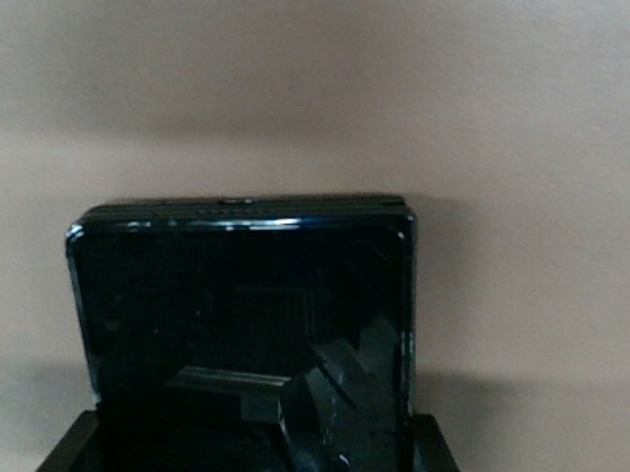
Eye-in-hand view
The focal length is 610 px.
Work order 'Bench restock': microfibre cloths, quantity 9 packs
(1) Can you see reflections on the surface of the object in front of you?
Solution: Yes, you can.
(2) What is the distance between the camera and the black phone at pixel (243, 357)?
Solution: 12.5cm
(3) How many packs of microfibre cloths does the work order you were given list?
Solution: The work order lists 9 packs of microfibre cloths.
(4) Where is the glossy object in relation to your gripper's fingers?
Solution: It is between the two fingers at the bottom of the view.
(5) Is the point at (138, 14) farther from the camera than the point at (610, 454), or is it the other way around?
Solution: the point at (610, 454)
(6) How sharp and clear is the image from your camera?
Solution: The image is somewhat soft and grainy, with little fine detail.
